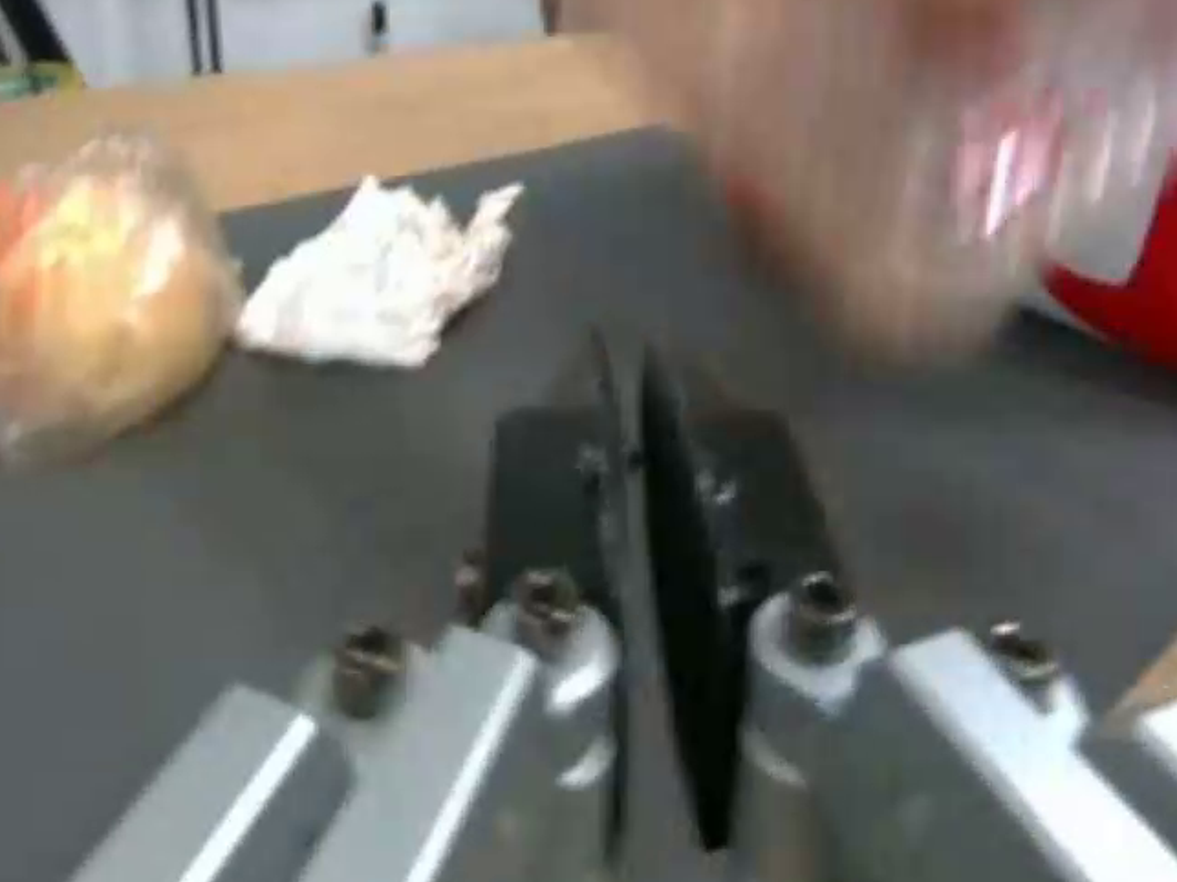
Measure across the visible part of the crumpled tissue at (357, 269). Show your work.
Physical size: about 9.4 cm
Edges: (272, 265), (497, 278)
Size in pixels = sqrt((497 - 272)^2 + (278 - 265)^2) = 225 px
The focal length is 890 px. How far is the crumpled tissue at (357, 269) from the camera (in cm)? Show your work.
Depth = focal length * physical size / size in pixels = 890 * 9.4 / 225 = 37.2 cm
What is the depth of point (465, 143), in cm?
54.9
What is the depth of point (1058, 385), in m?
0.351
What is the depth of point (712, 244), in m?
0.447
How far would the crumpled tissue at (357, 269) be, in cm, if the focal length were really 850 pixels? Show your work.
Depth = focal length * physical size / size in pixels = 850 * 9.4 / 225 = 35.5 cm
